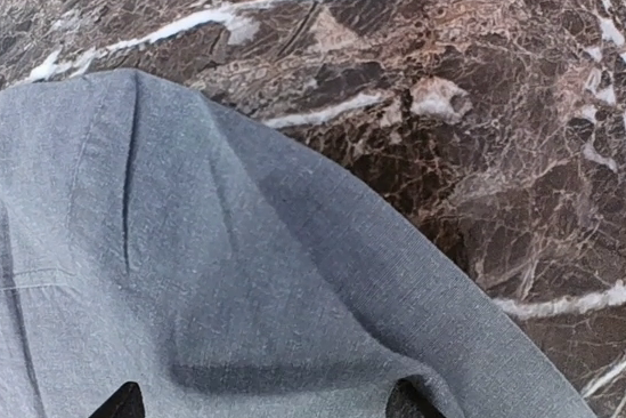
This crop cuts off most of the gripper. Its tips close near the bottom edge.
Hey, is the hand aimed at the grey cloth at 138,274 to within about 3.1 centimeters? True or false?
Answer: false
How far forward of the tool tip is the grey cloth at 138,274, along the tool axis (cm)?
Answer: 3.6 centimeters
